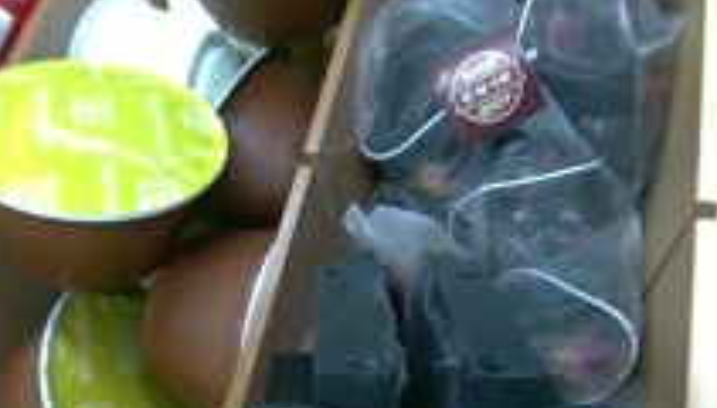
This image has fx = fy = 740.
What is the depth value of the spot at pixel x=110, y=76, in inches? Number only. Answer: 6.2
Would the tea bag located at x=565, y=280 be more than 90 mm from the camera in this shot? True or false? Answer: true
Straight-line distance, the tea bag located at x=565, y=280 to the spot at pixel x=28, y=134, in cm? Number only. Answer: 10.7
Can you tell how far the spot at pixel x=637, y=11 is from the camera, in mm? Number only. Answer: 156
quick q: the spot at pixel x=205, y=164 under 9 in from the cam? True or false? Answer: true
